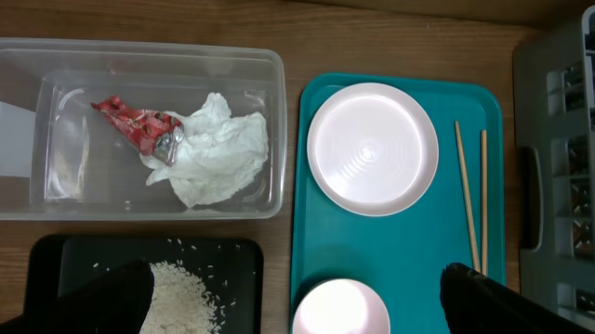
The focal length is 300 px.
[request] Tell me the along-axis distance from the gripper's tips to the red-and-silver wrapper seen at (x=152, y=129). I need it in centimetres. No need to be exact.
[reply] 27
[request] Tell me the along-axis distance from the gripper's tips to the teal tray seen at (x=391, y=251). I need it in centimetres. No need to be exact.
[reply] 26
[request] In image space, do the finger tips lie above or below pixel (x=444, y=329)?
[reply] above
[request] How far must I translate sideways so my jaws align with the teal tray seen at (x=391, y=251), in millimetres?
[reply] 132 to the right
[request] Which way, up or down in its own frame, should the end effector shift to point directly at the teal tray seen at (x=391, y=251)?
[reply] down
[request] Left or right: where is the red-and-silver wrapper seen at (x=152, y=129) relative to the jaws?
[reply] left
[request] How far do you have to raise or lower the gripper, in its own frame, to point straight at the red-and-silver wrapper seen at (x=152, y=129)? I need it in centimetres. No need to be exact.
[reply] 4 down
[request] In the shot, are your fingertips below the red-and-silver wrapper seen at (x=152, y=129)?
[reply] yes
